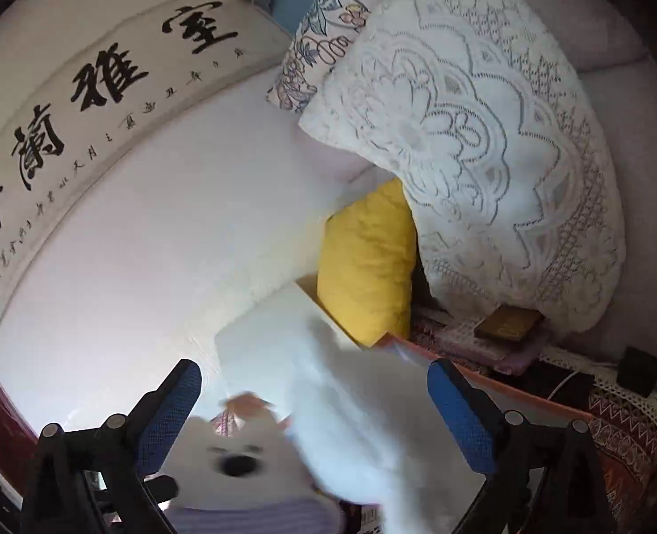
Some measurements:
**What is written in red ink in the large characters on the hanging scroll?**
The characters are black, not red.

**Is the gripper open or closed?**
The gripper is open, with its two jaws spread apart.

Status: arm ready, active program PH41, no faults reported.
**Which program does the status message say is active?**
The active program is PH41.

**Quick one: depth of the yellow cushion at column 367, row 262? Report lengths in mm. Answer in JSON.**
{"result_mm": 624}

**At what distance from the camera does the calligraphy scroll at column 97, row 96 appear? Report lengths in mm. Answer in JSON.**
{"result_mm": 674}

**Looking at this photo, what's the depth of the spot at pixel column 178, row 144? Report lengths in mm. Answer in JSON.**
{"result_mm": 772}

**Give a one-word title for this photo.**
Cushions

